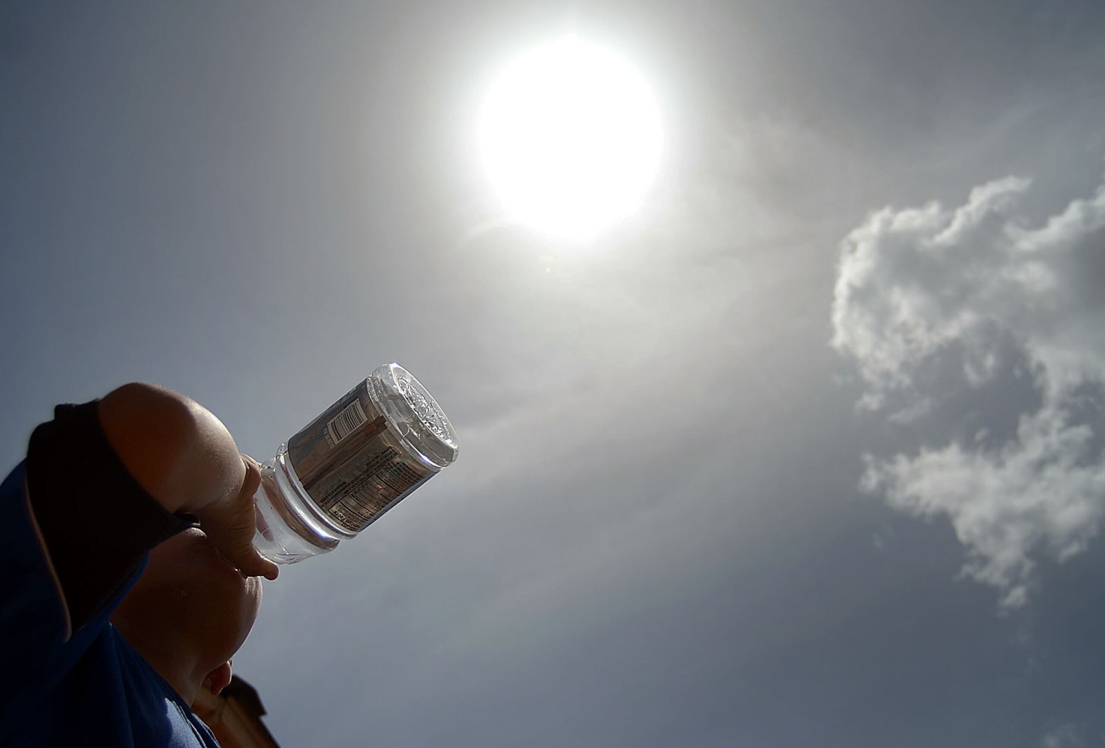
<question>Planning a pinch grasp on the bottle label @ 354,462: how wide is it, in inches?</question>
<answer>I'd estimate 2.5 inches.</answer>
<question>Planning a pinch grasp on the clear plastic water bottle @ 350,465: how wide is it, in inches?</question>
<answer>I'd estimate 2.5 inches.</answer>
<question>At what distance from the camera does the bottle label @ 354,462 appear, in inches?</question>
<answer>Its depth is about 16.0 inches.</answer>
